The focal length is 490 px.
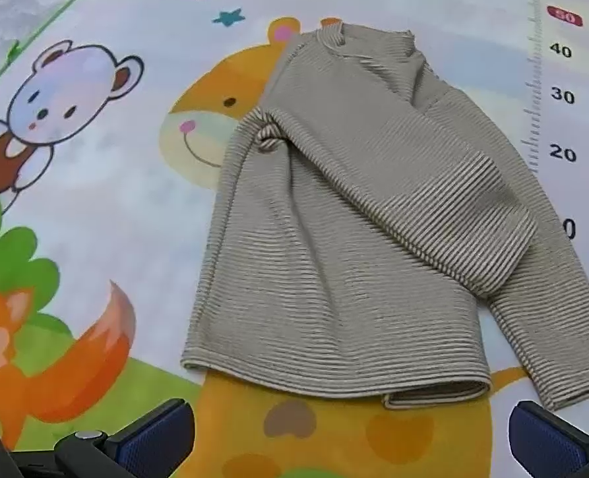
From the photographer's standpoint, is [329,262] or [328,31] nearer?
[329,262]

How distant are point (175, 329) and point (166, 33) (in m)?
0.419

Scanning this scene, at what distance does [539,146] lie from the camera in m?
0.470

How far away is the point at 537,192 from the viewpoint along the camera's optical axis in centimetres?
43.0

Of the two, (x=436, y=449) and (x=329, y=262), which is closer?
(x=436, y=449)

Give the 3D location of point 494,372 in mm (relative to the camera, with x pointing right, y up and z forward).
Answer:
(157, -104, 357)

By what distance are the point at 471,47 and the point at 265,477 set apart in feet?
1.735

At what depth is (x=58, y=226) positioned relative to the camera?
469 millimetres

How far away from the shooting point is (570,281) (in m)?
0.381

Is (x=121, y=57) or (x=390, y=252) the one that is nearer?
(x=390, y=252)

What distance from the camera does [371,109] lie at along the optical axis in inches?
17.30

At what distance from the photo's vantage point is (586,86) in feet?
1.695

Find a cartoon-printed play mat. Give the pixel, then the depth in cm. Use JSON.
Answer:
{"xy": [98, 167], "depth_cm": 50.3}

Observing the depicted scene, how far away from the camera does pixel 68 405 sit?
37.3cm

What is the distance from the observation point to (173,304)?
41.4 cm

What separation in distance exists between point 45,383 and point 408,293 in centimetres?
32.2

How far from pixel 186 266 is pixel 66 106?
0.999ft

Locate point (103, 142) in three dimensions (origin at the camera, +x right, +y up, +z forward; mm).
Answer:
(-216, 111, 521)
